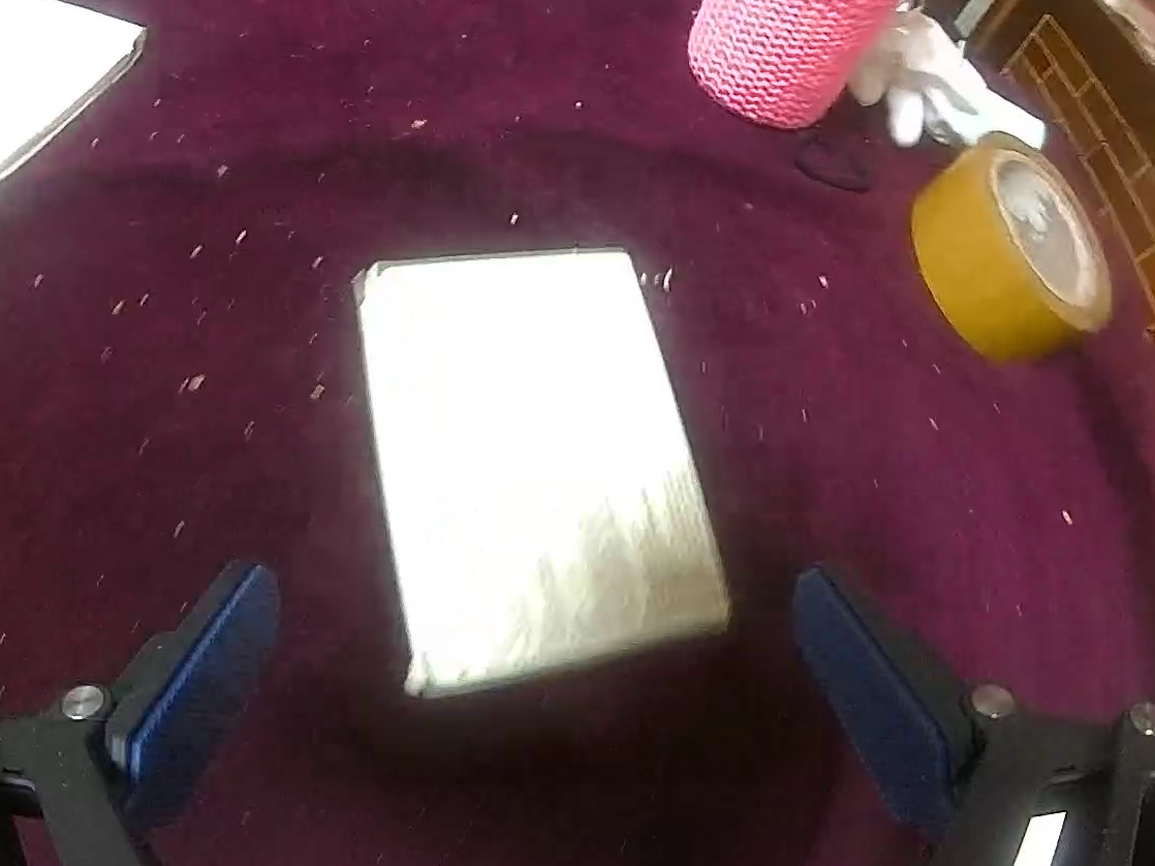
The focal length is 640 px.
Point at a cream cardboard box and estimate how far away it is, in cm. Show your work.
Location: (528, 462)
Edge pixels: (381, 483), (689, 444)
Size in the image = √((689 - 381)² + (483 - 444)²) = 310 px
Actual size ≈ 7.5 cm
Distance from the camera = focal length · actual size / size in the image = 640 · 7.5 / 310 = 15.5 cm
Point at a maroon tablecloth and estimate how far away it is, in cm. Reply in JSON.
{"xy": [900, 513], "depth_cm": 20.7}
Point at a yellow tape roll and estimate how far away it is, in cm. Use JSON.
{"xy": [1015, 255], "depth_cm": 21.2}
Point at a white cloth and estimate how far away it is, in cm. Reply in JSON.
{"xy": [933, 67], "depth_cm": 26.5}
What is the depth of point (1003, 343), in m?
0.237
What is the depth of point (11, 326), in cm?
17.1
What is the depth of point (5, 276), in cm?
17.7
